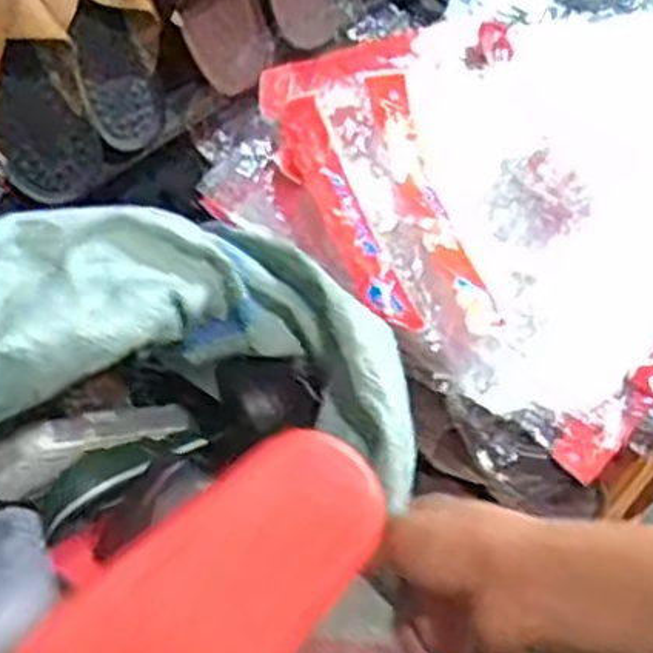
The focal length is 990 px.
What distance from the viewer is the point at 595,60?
1.057 meters

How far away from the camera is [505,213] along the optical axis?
91.0cm

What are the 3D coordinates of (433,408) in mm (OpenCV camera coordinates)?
(89, 69, 817)

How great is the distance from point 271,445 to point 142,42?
45.2cm

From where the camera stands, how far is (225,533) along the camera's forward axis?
1.558 feet

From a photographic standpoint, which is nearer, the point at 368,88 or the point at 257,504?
the point at 257,504

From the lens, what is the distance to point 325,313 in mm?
602

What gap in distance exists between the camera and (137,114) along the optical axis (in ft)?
2.746

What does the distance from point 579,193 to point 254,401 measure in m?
0.471

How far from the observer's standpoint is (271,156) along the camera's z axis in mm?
887

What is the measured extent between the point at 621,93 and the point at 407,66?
0.819ft

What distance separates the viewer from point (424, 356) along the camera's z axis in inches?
31.98

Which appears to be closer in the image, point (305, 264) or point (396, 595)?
point (396, 595)

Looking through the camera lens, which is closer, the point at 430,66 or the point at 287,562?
the point at 287,562

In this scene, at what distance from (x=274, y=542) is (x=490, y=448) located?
0.366m

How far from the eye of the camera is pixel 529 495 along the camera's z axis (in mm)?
794

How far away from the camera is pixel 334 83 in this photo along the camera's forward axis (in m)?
0.936

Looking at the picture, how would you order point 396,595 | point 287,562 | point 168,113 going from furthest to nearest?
1. point 168,113
2. point 396,595
3. point 287,562

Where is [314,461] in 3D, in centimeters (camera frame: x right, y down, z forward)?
(-0.6, 6.7, 48.9)

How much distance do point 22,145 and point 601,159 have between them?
1.760ft

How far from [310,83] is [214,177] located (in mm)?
136

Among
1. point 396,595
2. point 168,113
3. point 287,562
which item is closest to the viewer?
point 287,562

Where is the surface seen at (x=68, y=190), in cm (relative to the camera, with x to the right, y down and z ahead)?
(-20.9, -11.0, 81.0)
